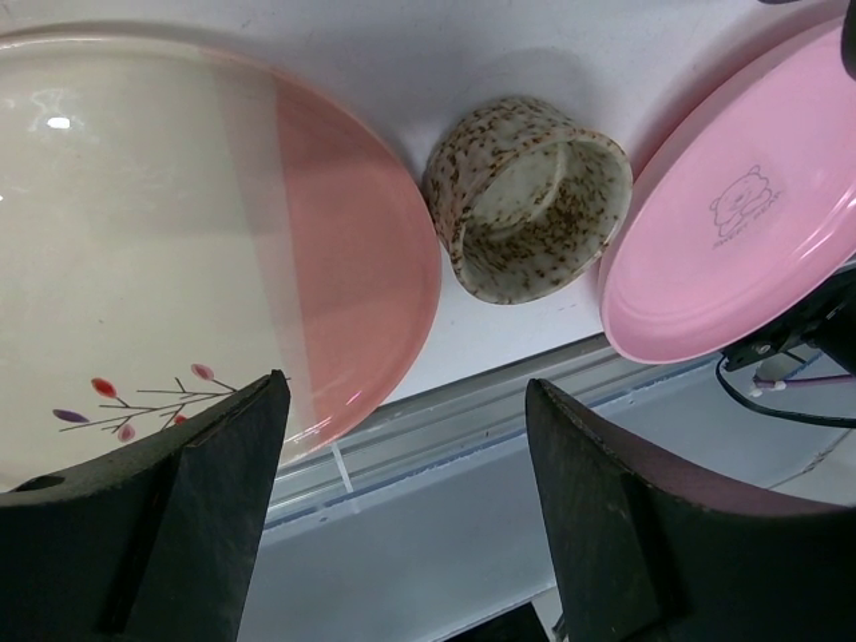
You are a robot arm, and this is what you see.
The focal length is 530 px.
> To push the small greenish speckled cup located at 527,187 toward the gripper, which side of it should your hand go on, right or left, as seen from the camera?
right
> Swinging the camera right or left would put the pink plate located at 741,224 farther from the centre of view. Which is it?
left
